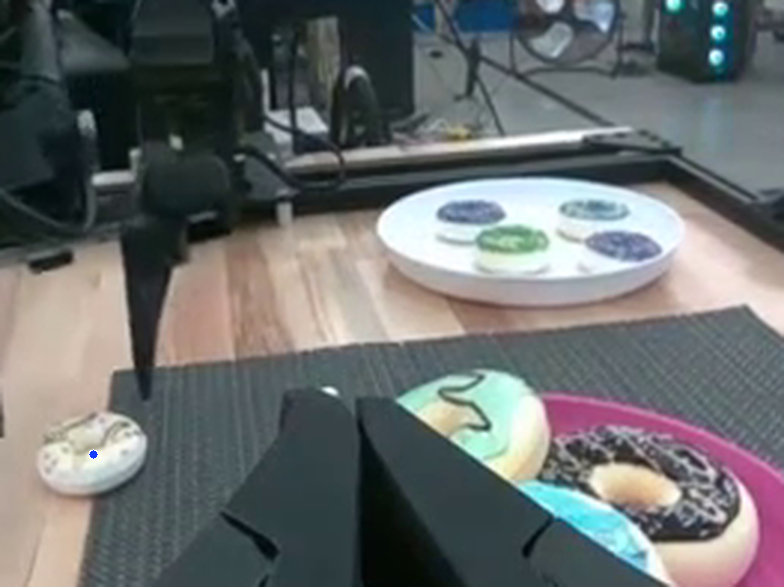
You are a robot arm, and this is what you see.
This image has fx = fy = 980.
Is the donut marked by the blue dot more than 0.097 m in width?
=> No.
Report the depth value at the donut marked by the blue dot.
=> 0.426 m.
